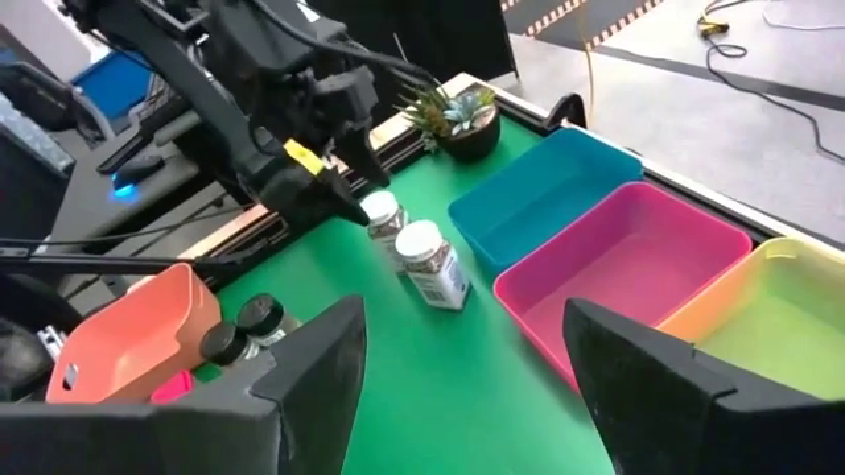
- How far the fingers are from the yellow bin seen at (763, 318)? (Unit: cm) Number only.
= 37
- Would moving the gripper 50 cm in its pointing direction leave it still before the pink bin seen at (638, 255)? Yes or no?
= no
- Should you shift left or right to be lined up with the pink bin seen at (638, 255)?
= right
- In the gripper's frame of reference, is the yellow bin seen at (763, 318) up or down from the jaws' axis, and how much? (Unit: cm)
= down: 13
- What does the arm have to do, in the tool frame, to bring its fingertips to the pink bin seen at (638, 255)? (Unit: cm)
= right: 20; down: 11; forward: 31
